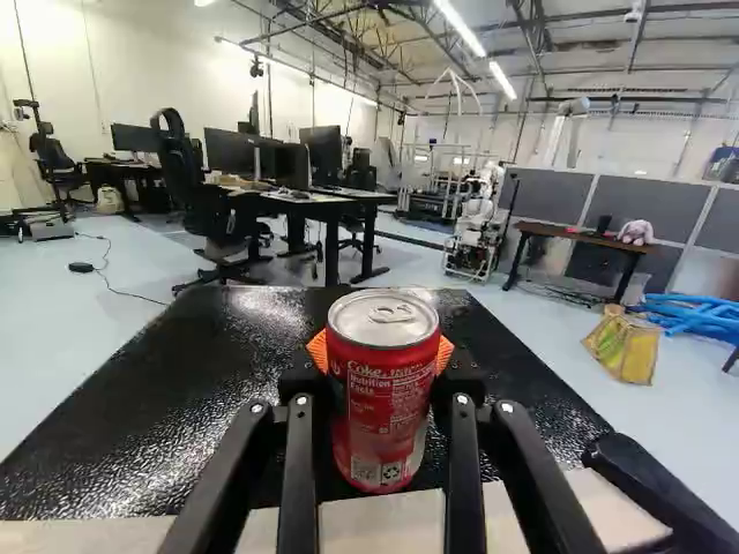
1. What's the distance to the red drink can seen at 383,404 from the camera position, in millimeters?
From where the picture was taken, the red drink can seen at 383,404 is about 129 mm away.
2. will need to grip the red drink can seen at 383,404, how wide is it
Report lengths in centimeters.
The red drink can seen at 383,404 has a width of 4.5 cm.
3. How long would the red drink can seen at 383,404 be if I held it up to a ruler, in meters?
The longest side of the red drink can seen at 383,404 is approximately 0.116 m.
